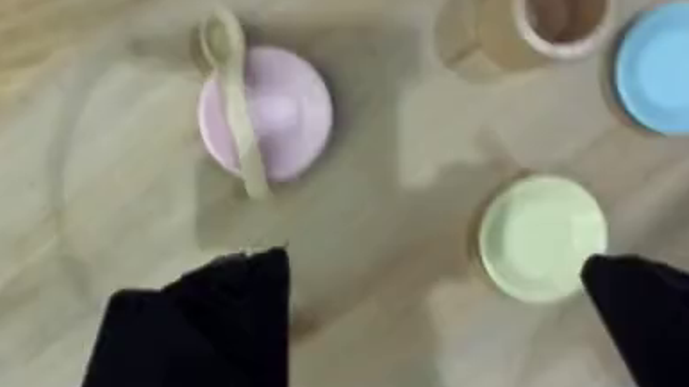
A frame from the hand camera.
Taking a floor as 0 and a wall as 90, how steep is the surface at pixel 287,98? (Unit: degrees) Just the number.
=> 6
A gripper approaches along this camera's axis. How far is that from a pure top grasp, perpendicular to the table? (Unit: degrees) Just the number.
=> 8
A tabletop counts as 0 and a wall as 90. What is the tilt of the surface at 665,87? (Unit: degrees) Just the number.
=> 1
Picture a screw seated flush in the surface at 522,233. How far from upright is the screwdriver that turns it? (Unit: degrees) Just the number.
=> 1
